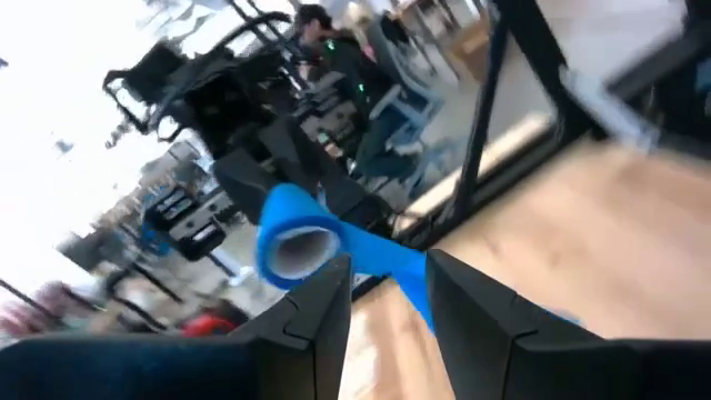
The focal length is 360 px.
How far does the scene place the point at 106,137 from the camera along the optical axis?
3417 mm

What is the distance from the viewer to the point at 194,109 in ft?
0.852

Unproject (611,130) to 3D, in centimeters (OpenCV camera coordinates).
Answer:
(35.5, -10.1, 49.9)

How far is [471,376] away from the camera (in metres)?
0.079

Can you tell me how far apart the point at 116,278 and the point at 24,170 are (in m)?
1.271

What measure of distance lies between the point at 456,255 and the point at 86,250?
417.3 cm

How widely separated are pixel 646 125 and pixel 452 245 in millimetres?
299

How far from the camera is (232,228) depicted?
0.899ft

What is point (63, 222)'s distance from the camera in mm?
3466

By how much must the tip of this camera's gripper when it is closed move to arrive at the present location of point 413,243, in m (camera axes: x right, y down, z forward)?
(0.088, 0.053, 0.522)

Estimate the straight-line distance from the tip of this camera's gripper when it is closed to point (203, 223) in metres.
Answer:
0.199

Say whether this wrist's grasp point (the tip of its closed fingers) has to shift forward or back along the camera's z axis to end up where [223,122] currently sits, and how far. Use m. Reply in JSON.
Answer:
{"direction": "forward", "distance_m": 0.161}

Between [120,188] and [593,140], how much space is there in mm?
4153

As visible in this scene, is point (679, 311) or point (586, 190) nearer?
point (679, 311)

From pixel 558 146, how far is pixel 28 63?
4057 millimetres

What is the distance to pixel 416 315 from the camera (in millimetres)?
517

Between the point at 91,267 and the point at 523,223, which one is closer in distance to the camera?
the point at 523,223

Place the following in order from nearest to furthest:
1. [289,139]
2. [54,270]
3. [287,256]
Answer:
[287,256], [289,139], [54,270]

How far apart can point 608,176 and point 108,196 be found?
4233mm

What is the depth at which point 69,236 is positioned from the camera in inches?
137.95

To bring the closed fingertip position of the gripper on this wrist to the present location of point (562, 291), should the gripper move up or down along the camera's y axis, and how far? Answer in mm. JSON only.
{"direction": "down", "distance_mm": 77}

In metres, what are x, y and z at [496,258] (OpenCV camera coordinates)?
(0.189, 0.076, 0.490)

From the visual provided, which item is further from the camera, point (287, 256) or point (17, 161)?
point (17, 161)

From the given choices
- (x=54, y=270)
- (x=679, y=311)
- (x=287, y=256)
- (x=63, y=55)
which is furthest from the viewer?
(x=54, y=270)

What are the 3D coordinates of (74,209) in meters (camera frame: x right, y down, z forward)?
(-2.778, 0.065, 3.495)

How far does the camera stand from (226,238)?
0.276m

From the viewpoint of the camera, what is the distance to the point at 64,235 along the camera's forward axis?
347.9 centimetres
